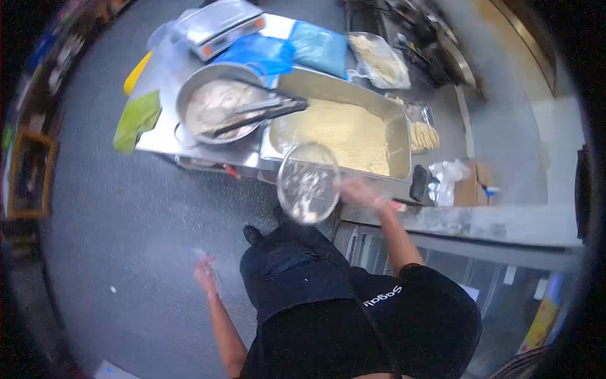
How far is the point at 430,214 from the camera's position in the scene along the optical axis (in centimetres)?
65.8

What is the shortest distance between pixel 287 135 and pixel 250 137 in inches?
5.06

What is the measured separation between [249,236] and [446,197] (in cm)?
121.7

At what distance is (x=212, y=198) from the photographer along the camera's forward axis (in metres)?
1.257

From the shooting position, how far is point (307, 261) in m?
0.450

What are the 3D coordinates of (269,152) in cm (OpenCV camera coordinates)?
(-6.1, -10.1, 47.7)

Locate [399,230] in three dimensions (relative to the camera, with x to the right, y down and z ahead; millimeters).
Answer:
(239, 86, 390)

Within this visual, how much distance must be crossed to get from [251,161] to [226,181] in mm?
620

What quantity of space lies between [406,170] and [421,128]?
251 millimetres

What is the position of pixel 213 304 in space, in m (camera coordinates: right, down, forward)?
(-0.224, 0.310, 0.441)

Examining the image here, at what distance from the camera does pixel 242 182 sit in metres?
1.306

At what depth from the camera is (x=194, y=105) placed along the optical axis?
46.7 cm

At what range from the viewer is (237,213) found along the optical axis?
1281 mm

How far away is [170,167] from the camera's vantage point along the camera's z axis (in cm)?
115.6

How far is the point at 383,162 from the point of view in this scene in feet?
2.322

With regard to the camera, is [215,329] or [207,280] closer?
[215,329]

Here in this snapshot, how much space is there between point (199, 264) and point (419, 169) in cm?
96.7

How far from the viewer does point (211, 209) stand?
1.241 m

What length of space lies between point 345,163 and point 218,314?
24.37 inches
